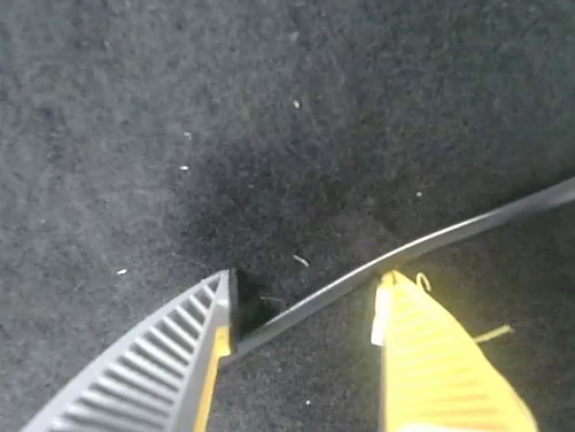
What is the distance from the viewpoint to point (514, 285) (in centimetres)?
12.2

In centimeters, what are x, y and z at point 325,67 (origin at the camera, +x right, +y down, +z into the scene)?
(0.8, -2.9, 10.3)

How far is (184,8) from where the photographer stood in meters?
0.10

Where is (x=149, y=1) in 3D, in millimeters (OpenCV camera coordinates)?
(-26, -40, 98)

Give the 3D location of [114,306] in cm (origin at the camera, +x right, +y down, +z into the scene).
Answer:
(-3.9, 2.0, 11.9)

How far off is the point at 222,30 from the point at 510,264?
0.267ft

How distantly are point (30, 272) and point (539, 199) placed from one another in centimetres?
11.3

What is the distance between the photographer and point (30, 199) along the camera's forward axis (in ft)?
0.36

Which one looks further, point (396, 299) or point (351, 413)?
point (351, 413)

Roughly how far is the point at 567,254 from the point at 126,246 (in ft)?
0.32

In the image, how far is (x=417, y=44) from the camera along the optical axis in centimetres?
10.3

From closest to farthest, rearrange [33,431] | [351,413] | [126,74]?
[33,431], [126,74], [351,413]

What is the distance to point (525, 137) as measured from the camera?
0.11m

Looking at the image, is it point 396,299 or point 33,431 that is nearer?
point 33,431

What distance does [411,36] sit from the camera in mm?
102

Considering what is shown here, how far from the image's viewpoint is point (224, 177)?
0.11 metres

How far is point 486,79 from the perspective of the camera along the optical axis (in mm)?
105

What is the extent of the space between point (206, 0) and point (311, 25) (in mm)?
20

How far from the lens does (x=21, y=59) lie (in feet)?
0.33

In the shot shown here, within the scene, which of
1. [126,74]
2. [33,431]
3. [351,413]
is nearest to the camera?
[33,431]

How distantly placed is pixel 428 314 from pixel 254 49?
0.06m

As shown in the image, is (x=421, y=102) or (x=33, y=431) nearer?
(x=33, y=431)
